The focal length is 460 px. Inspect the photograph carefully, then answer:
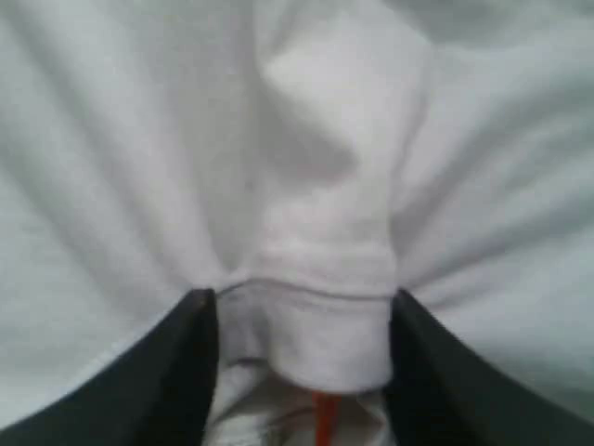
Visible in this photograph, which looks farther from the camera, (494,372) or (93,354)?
(93,354)

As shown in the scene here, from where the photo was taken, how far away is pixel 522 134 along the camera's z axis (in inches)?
4.16

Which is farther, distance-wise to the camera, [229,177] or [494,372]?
[229,177]

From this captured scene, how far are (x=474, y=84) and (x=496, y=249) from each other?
39 millimetres

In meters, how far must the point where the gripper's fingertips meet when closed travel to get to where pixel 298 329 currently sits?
0.018

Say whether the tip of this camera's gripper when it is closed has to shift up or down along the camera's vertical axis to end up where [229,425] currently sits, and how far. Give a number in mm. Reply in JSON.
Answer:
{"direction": "down", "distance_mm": 24}

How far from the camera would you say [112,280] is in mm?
107

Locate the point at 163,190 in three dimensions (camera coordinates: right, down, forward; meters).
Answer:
(-0.030, -0.003, 0.104)

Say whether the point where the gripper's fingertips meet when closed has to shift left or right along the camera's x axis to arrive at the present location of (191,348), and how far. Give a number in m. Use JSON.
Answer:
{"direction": "left", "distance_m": 0.023}

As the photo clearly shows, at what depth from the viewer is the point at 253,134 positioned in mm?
104

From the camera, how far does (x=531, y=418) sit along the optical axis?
6.5 centimetres

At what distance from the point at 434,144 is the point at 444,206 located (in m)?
0.015

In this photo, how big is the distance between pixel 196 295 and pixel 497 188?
76 millimetres

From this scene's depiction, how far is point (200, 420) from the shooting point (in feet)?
0.337

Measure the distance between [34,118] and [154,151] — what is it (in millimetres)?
28

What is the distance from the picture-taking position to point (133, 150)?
0.333 feet

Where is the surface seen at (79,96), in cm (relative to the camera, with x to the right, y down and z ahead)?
(-4.6, -2.3, 9.8)

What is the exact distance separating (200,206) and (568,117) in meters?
0.087

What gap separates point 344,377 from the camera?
10.0 cm

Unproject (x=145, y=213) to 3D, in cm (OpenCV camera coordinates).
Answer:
(-3.4, 0.2, 10.4)

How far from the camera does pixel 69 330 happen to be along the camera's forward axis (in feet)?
0.372

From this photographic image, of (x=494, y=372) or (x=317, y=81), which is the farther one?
(x=317, y=81)

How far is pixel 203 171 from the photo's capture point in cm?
10.5

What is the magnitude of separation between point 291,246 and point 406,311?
0.095 feet

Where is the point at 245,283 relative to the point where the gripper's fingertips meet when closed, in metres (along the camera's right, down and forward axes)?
(-0.013, -0.013, -0.012)
